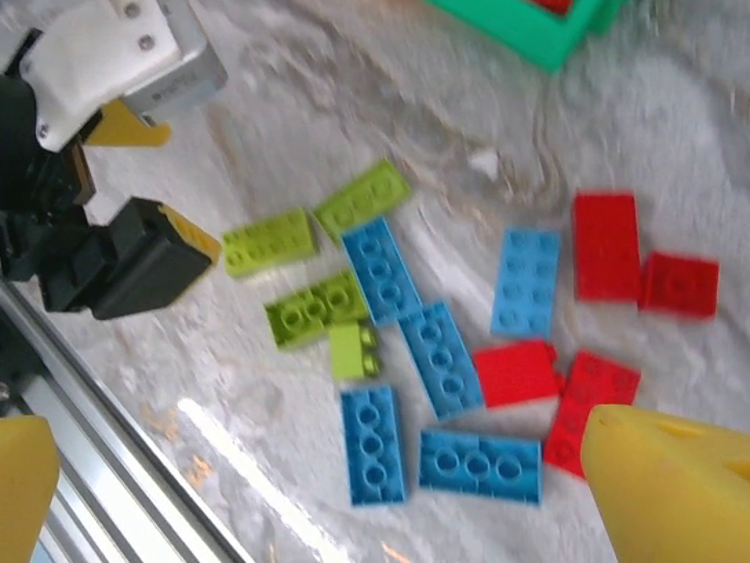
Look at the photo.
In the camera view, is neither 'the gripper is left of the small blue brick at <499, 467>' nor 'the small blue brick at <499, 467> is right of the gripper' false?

Yes

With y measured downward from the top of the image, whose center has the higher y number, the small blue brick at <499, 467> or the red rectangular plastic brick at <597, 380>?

The small blue brick

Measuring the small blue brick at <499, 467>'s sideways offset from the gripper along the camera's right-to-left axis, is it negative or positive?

Negative

